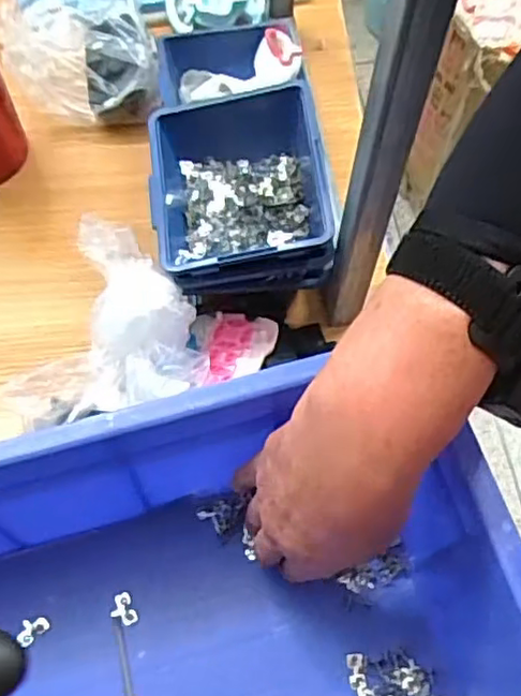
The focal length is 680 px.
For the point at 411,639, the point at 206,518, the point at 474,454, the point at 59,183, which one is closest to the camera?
the point at 474,454

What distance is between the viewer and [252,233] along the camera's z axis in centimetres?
54.1

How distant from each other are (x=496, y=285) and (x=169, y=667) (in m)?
0.327

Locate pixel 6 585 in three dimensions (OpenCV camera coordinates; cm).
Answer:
(-17.8, 16.7, 45.4)

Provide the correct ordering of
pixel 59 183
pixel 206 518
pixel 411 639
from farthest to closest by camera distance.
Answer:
pixel 59 183, pixel 206 518, pixel 411 639

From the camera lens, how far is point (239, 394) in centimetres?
37.1

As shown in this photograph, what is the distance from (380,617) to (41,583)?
0.238 metres

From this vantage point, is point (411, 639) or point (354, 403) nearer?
point (354, 403)

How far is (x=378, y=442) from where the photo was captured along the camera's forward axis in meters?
0.289

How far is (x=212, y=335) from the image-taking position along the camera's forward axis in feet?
1.804

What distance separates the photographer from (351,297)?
0.538 metres

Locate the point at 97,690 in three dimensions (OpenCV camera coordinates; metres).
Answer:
(-0.110, 0.231, 0.427)

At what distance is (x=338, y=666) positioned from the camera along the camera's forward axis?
16.95 inches

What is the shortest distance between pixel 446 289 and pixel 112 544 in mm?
310

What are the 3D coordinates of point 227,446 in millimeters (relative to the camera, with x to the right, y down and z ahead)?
(-20, 63, 413)

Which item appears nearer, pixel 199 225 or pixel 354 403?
pixel 354 403

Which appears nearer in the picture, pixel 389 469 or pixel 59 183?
pixel 389 469

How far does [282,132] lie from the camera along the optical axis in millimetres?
564

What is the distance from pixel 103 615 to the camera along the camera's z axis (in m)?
0.450

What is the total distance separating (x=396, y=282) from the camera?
302mm

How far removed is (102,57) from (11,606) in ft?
1.629

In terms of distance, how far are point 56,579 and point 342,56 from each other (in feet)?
1.905

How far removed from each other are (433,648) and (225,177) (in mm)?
388
